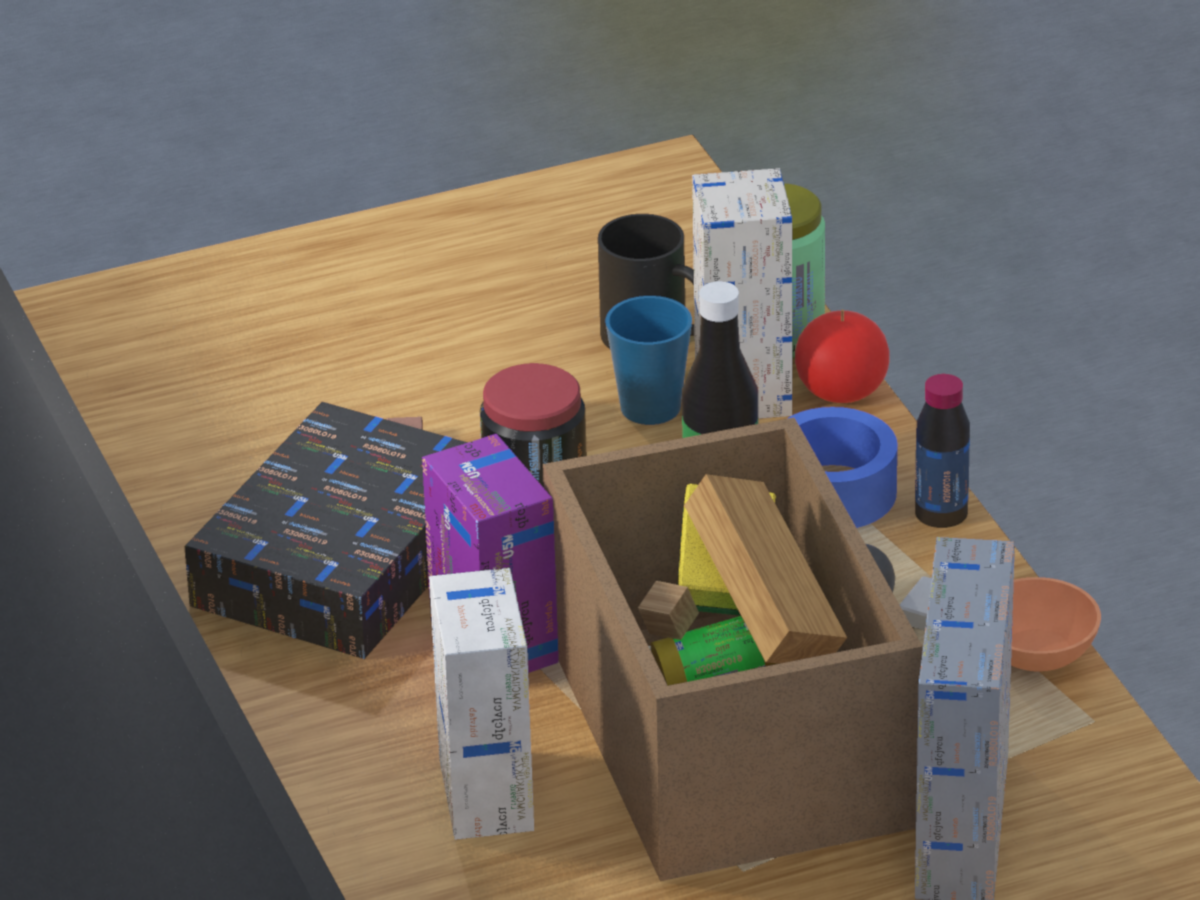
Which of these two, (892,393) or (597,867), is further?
(892,393)

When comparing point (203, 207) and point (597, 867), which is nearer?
point (597, 867)

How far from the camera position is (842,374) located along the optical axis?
13.597ft

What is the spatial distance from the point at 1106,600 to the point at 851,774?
142.8 centimetres

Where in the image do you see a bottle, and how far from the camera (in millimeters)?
(942, 454), 4002 millimeters

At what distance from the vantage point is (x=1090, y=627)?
389.8 centimetres

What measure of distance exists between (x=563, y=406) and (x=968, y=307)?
5.085ft

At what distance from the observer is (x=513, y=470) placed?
3850 mm

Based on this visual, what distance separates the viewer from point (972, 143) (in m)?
5.79

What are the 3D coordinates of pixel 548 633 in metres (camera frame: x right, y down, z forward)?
(-0.040, 0.141, 3.891)

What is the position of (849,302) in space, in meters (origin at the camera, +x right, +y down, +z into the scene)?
(0.272, -0.161, 5.527)

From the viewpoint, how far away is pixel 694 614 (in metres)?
3.75

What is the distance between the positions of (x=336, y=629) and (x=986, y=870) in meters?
0.57

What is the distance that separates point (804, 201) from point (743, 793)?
0.69 metres

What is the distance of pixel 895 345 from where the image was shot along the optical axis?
17.904 ft

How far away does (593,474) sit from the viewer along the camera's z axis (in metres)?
3.84

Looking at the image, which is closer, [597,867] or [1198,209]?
[597,867]

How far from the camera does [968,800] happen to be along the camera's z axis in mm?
3617
